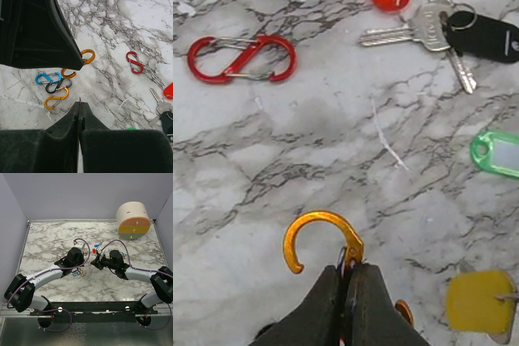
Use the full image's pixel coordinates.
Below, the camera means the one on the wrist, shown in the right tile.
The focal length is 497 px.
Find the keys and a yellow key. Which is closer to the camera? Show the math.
Keys: at (426, 28), depth ≈ 25.8 cm
Yellow key: at (480, 301), depth ≈ 17.1 cm
Depths: 17.1 < 25.8
Answer: yellow key
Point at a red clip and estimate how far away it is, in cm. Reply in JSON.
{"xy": [243, 58], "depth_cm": 23.5}
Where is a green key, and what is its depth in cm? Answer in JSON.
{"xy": [517, 154], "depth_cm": 26.5}
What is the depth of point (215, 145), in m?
0.237
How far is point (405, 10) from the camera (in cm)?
26.0
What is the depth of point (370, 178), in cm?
25.1
